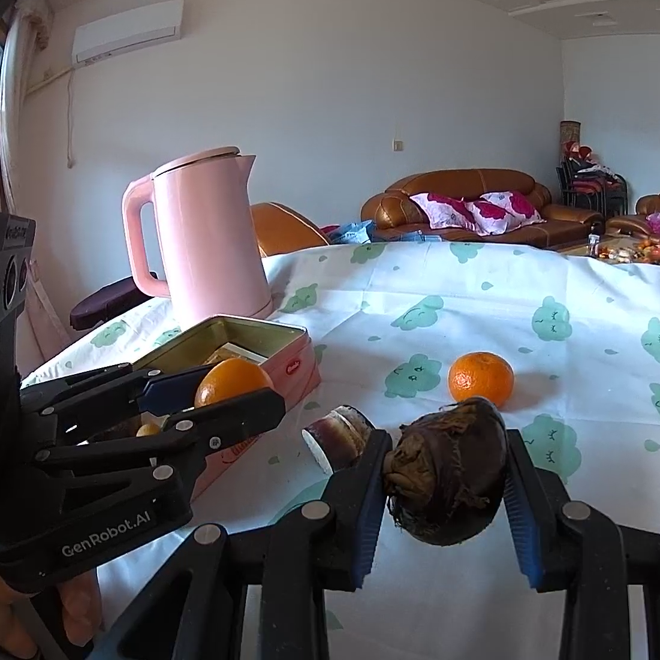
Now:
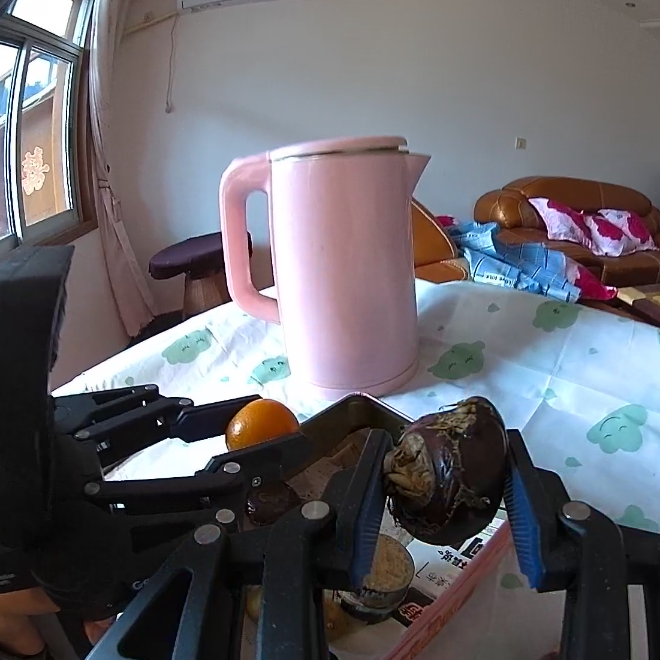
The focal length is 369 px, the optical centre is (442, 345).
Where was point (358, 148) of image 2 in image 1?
[205, 157]
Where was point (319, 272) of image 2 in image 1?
[188, 245]
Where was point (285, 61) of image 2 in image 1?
[171, 102]
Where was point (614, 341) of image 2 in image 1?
[412, 257]
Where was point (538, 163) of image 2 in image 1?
[417, 162]
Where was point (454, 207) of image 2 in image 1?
[341, 217]
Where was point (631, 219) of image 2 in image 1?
[514, 197]
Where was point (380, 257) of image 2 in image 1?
[226, 228]
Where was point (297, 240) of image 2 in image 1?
[173, 227]
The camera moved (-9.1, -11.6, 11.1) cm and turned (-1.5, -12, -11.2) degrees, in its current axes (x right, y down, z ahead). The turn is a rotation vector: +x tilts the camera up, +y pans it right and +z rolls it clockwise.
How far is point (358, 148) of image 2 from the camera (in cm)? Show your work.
Same point in image 1: (205, 157)
Lens distortion: too large to triangulate
Depth by eye: about 24.0 cm
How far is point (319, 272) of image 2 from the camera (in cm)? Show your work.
Same point in image 1: (188, 245)
Lens distortion: too large to triangulate
Depth by eye: about 28.4 cm
